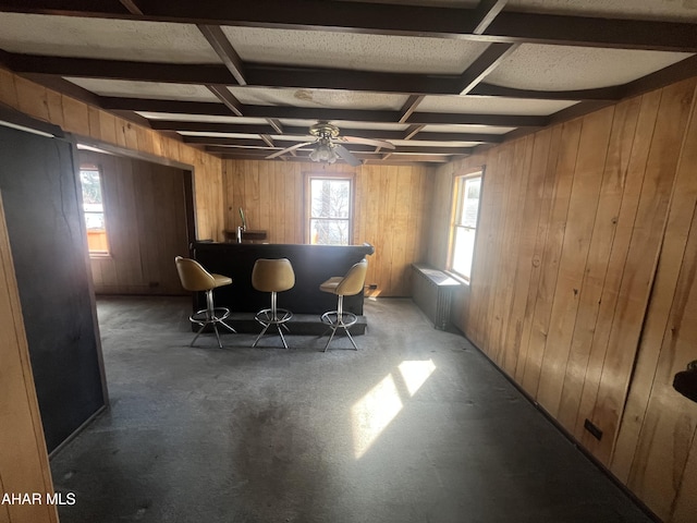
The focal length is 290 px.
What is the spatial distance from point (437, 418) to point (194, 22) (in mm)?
2642

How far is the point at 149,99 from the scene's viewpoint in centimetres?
216

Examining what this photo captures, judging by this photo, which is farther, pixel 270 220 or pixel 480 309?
pixel 270 220

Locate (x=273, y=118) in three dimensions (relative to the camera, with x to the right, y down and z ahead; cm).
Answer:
(-59, -113, 227)

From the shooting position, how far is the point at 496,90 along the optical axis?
5.53 feet

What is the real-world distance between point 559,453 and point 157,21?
309 cm

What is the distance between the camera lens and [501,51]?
1237 millimetres

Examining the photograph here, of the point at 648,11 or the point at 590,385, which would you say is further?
the point at 590,385

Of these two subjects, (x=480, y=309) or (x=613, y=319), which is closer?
(x=613, y=319)

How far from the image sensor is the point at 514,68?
4.83 feet

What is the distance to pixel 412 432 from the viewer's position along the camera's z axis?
204 cm

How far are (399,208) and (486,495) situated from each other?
403 centimetres

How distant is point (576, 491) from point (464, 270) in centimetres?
266

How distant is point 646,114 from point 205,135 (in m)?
3.77

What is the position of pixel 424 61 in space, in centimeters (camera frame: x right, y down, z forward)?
(38, -101, 146)

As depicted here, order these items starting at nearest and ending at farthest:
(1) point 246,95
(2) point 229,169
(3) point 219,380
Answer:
(1) point 246,95, (3) point 219,380, (2) point 229,169

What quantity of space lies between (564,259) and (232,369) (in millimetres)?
2931

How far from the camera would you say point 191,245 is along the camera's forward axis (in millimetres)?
3377

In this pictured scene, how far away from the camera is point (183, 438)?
1.93 meters

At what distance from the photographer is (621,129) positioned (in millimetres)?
1690

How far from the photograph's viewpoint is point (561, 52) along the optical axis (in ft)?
4.28

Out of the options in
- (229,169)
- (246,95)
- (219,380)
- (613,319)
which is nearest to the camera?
(613,319)

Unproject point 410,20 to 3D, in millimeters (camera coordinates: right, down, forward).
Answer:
(223, -875, 1049)
